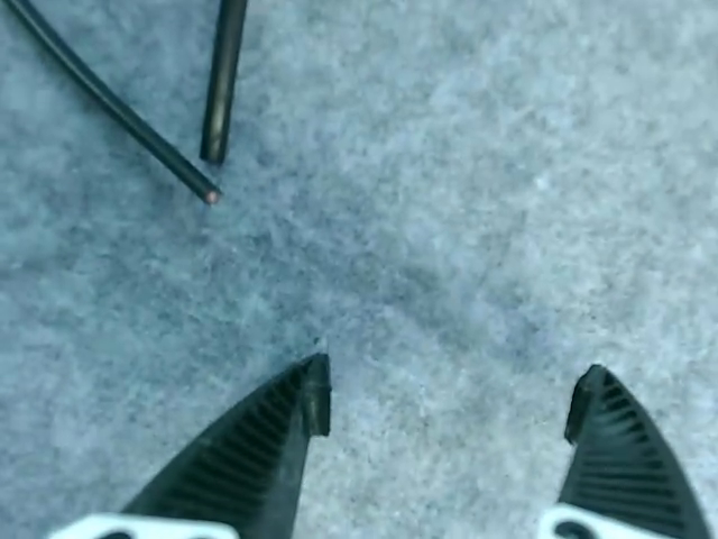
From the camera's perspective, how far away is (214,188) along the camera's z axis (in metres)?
0.113

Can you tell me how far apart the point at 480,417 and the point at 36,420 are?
0.103 m

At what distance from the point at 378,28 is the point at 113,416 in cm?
10.7

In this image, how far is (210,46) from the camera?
11.3 centimetres

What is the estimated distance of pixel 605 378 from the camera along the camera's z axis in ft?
0.354

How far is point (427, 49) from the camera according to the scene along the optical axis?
0.119 metres

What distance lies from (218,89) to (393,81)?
0.130 ft

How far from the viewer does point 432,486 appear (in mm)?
127

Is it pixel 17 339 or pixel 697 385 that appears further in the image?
pixel 697 385

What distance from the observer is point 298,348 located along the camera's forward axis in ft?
0.393

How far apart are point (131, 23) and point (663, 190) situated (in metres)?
0.133

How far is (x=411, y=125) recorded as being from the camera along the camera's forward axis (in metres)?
0.120

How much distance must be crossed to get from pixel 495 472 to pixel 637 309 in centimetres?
5.6

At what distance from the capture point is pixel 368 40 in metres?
0.117

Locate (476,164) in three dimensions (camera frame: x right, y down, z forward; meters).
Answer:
(0.025, -0.025, 0.122)

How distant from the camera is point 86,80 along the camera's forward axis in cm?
11.0

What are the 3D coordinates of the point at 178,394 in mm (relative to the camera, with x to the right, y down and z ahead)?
(-44, 29, 116)

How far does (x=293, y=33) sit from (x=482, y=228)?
63 mm

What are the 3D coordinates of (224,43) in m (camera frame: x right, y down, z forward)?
(-0.032, -0.050, 0.112)

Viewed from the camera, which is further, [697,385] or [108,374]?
[697,385]
